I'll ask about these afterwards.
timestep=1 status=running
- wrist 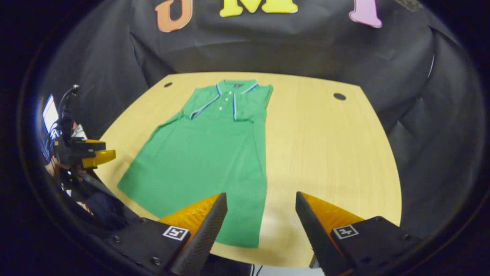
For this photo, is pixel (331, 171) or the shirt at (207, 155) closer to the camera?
Pixel (331, 171) is closer.

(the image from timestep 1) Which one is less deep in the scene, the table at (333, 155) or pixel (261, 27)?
The table at (333, 155), by the look of it.

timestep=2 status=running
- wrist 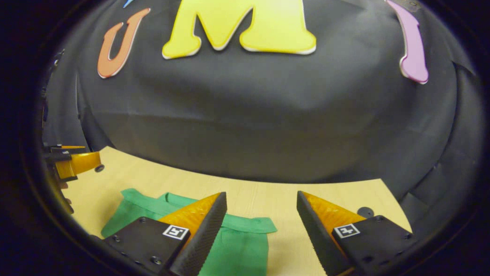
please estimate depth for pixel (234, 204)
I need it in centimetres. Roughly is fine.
32 cm from the camera.

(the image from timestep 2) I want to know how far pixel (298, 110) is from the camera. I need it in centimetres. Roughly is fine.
Somewhere near 30 cm.

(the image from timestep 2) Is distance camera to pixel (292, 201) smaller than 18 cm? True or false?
False.

